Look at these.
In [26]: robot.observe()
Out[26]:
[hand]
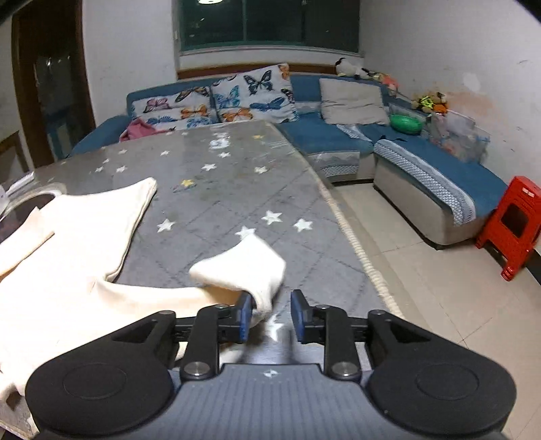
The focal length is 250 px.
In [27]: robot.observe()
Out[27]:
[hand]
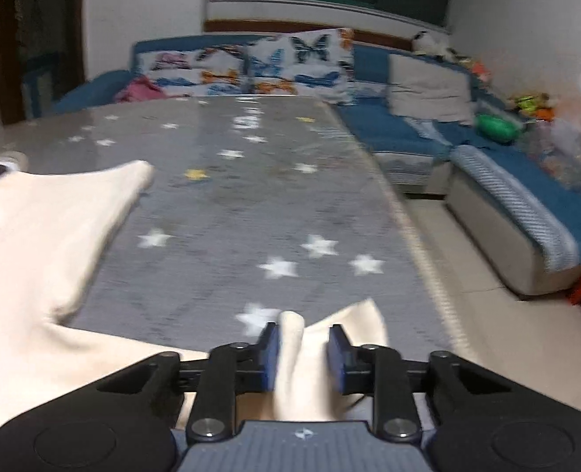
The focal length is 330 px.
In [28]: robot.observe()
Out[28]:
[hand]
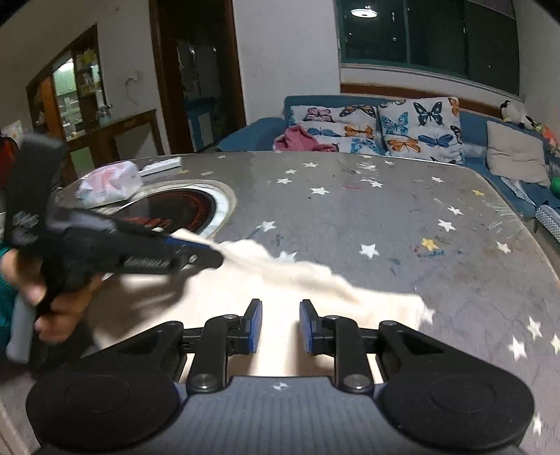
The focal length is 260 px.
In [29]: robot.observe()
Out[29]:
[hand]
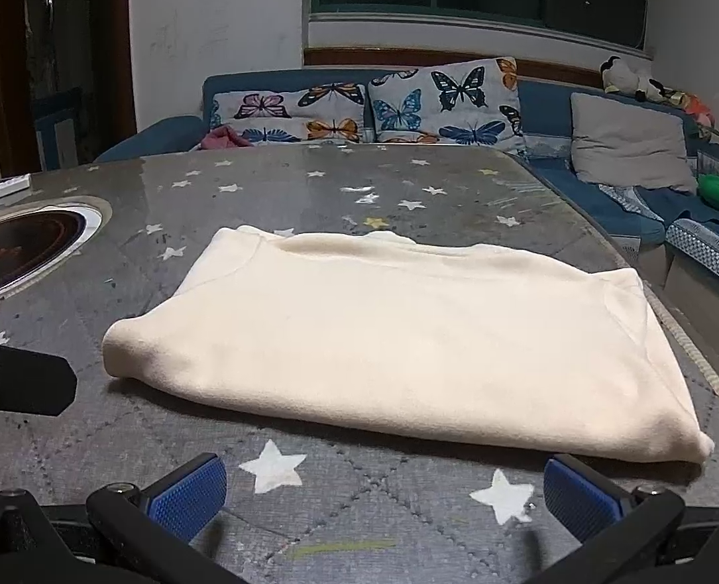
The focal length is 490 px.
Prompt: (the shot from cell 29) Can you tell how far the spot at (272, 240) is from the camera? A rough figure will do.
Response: 32 centimetres.

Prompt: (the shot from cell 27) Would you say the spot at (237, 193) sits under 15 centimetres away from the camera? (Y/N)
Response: N.

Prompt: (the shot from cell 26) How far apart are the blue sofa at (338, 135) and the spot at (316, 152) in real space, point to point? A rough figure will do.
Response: 25 centimetres.

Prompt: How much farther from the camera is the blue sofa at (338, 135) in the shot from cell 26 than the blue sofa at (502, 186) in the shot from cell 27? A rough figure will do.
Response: 40 centimetres.

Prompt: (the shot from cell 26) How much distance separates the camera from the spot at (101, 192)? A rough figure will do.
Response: 34 centimetres.

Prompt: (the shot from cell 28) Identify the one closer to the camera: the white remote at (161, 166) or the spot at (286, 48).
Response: The white remote at (161, 166).

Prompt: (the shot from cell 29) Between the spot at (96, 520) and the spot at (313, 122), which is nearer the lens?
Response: The spot at (96, 520).

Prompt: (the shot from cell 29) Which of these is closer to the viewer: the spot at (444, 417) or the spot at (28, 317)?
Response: The spot at (444, 417).

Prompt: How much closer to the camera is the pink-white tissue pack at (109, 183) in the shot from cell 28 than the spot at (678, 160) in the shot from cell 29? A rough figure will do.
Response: 140 centimetres.

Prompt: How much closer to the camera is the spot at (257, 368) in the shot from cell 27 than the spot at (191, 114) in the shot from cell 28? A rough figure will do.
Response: 271 centimetres.

